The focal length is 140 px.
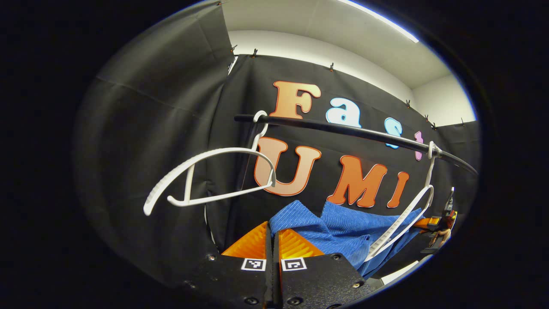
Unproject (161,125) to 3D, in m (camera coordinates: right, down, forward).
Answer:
(-0.415, -0.130, 0.368)

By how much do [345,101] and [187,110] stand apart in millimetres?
845

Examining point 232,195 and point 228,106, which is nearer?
point 232,195

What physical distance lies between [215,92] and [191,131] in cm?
30.8

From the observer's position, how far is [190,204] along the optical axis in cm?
14.2

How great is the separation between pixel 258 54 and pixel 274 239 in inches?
45.21

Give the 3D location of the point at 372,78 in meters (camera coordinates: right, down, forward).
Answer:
(0.811, -0.730, 0.720)

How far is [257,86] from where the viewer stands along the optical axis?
0.710 m

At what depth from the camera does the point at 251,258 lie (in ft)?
0.228

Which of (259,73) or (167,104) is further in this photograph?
(259,73)

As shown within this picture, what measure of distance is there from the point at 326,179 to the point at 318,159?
126 mm

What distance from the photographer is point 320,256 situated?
6.4 cm

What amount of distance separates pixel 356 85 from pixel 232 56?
90.5cm

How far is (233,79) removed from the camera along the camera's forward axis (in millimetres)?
730

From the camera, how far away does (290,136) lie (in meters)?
0.662

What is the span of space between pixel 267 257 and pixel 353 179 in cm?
73.0

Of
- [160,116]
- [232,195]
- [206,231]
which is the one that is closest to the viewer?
[232,195]

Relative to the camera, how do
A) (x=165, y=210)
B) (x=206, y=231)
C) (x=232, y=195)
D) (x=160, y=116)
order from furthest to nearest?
(x=206, y=231) → (x=165, y=210) → (x=160, y=116) → (x=232, y=195)

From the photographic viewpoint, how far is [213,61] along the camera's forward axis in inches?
20.95

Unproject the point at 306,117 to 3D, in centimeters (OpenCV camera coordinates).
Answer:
(17.1, -23.0, 67.6)

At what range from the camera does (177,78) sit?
1.152ft

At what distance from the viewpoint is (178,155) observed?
49.3cm
